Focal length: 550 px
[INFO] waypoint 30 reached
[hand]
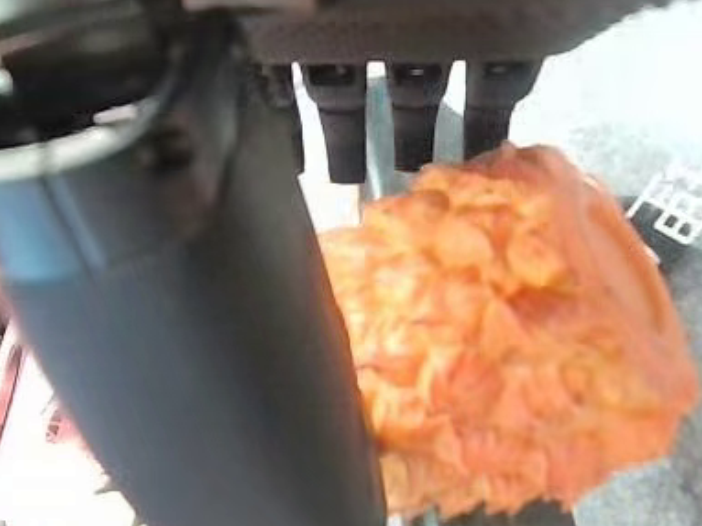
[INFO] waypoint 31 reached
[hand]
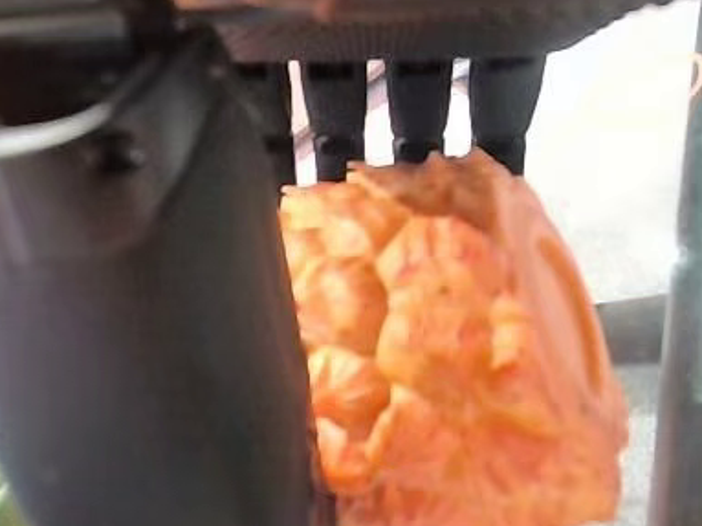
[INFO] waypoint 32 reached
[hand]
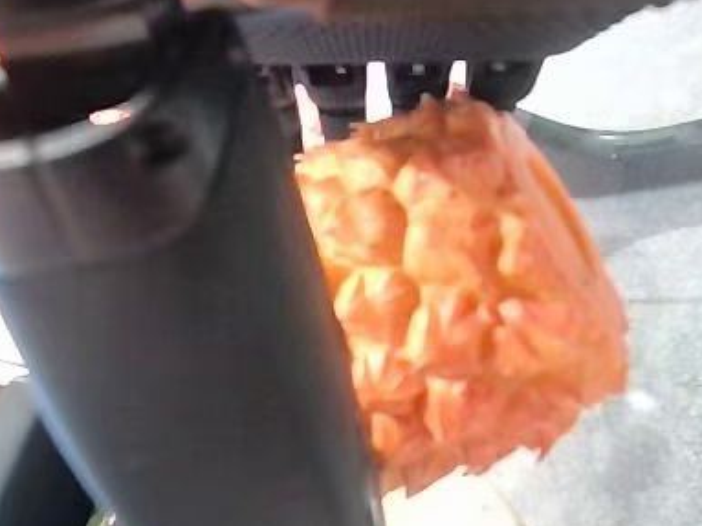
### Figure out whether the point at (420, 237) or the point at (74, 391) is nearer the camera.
point at (74, 391)

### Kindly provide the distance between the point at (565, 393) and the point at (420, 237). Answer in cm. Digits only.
4

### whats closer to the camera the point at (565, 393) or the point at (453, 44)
point at (453, 44)

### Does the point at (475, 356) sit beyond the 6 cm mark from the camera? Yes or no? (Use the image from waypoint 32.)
yes

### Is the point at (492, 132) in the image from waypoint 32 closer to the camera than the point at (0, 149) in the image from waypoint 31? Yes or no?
no

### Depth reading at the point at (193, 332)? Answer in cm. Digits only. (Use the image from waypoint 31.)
5

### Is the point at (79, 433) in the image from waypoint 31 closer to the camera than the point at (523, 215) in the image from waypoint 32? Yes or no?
yes

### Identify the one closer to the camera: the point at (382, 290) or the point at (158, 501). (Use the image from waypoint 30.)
point at (158, 501)

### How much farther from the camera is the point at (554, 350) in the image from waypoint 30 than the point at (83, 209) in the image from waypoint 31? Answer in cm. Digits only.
7

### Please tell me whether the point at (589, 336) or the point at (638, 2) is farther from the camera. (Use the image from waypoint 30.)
point at (589, 336)

